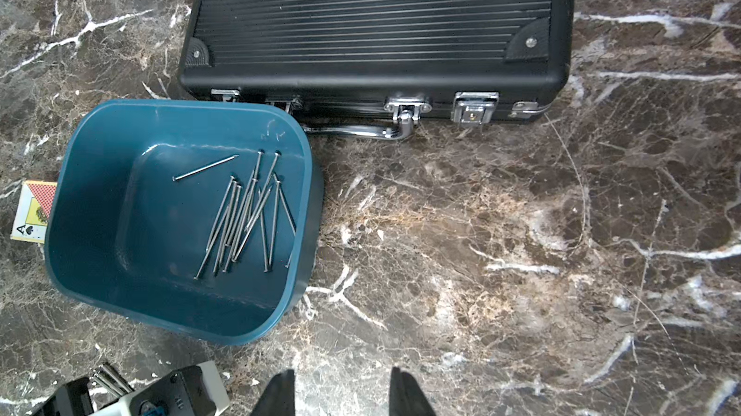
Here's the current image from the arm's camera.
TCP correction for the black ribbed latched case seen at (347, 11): right by 0.5 centimeters and up by 10.3 centimeters
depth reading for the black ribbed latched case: 23.6 centimeters
